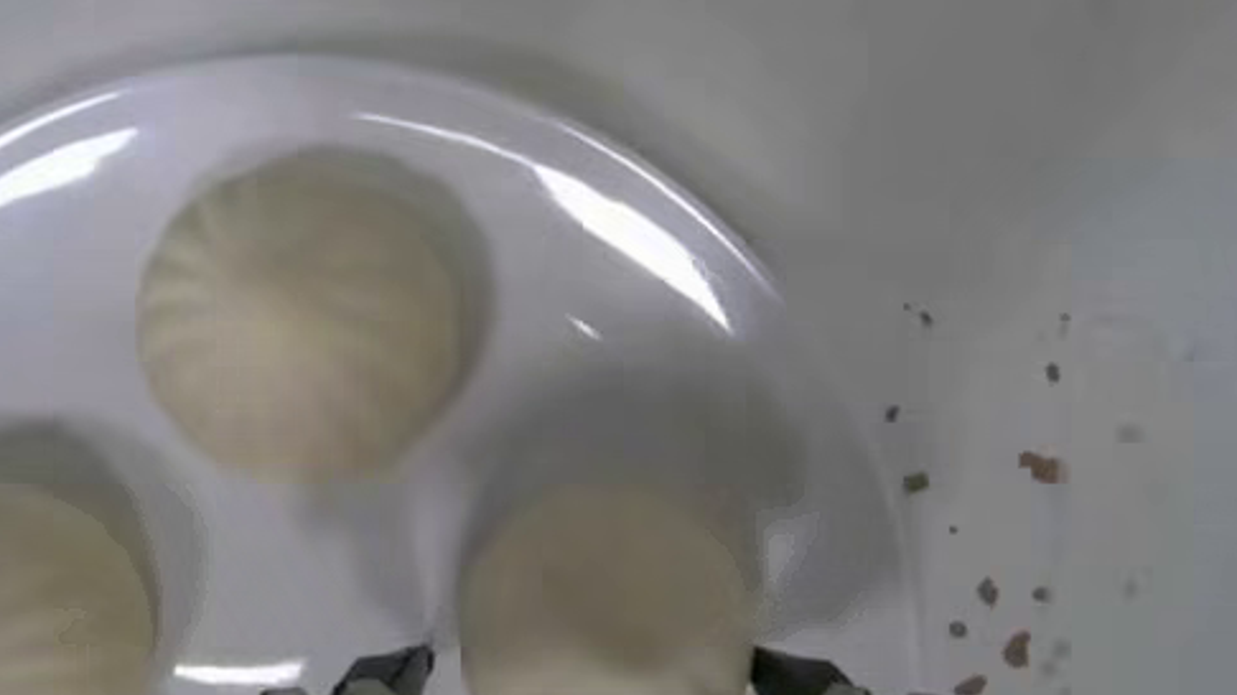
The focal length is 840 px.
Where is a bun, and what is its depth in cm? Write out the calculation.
Pixel: (314, 311)
Opposite edges: (136, 316), (482, 316)
Size in pixels = 482 - 136 = 346 px
Real size ~ 9.0 cm
Distance from the camera = focal length * real size / size in pixels = 840 * 9.0 / 346 = 21.8 cm
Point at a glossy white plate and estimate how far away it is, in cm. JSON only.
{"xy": [642, 227], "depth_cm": 22.3}
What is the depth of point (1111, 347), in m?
0.257
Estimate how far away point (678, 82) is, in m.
0.246
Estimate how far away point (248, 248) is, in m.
0.207
